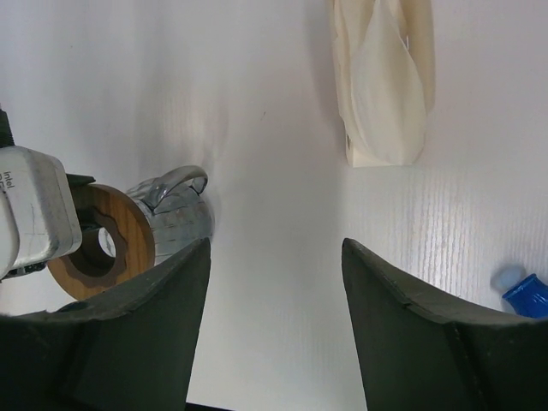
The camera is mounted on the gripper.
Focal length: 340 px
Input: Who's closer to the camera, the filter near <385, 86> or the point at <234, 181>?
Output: filter near <385, 86>
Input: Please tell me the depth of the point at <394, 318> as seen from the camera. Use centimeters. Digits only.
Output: 8.3
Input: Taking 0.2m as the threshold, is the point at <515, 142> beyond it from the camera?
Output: yes
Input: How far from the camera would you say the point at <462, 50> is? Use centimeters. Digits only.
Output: 28.8
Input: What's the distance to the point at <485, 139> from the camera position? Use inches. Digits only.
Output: 11.3
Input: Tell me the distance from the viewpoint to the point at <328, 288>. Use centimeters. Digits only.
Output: 32.6
